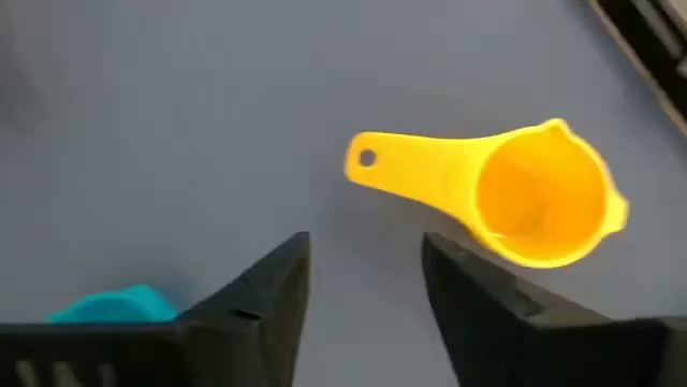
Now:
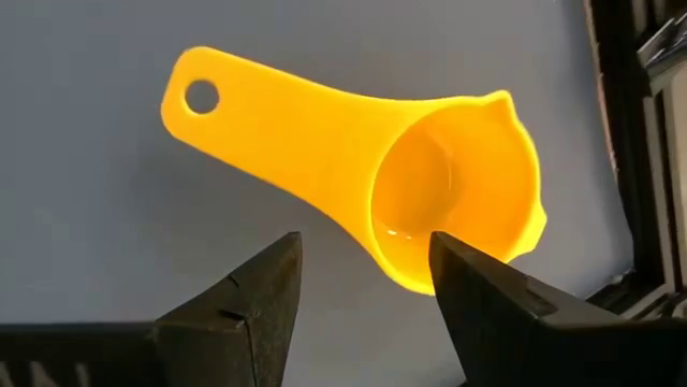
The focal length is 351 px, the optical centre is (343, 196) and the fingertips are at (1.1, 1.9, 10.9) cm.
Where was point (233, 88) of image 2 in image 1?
[383, 150]
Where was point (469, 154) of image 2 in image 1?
[546, 168]
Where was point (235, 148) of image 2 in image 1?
[394, 184]
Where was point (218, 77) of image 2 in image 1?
[374, 146]
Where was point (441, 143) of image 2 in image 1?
[520, 164]
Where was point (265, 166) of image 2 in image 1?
[412, 192]
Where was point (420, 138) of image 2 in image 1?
[505, 163]
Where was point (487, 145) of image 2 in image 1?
[556, 158]
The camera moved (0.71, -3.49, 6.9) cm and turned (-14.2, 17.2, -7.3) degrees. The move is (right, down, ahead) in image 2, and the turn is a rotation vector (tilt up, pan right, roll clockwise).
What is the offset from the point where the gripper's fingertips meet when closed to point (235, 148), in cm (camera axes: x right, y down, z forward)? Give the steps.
Same point in image 1: (394, 184)
Lens distortion: small
With the camera's turn undone = (394, 184) rotated by (14.2, -17.2, 7.3) degrees = (294, 94)
Parallax in x = 294 - 235 = 59 px
Pixels from centre = 294 - 343 = -49 px
Depth = (focal length × move right - pixels from centre × move ahead) / parallax = (351 × 0.71 - (-49) × 6.9) / 59 = (249.21 - (-338.1)) / 59 = 587.31 / 59 = 10.0 cm
Right of the camera = (x - centre x) × depth / focal length = (235 - 343) × 10.0 / 351 = -3.1 cm
Down from the camera = (y - centre y) × depth / focal length = (148 - 196) × 10.0 / 351 = -1.4 cm
Offset = (right, down, depth) - fingertips = (-3.1, -1.4, 10.0) - (1.1, 1.9, 10.9) = (-4.2, -3.3, -0.9) cm
Between the fingers? no
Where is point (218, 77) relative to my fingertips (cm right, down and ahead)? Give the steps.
Same point in image 1: (374, 146)
Lens distortion: small
With the camera's turn undone = (374, 146) rotated by (14.2, -17.2, 7.3) degrees = (278, 48)
Parallax in x = 278 - 218 = 60 px
Pixels from centre = 278 - 343 = -65 px
Depth = (focal length × move right - pixels from centre × move ahead) / parallax = (351 × 0.71 - (-65) × 6.9) / 60 = (249.21 - (-448.5)) / 60 = 697.71 / 60 = 11.6 cm
Right of the camera = (x - centre x) × depth / focal length = (218 - 343) × 11.6 / 351 = -4.1 cm
Down from the camera = (y - centre y) × depth / focal length = (77 - 196) × 11.6 / 351 = -3.9 cm
Offset = (right, down, depth) - fingertips = (-4.1, -3.9, 11.6) - (1.1, 1.9, 10.9) = (-5.2, -5.8, 0.7) cm
Between the fingers? no
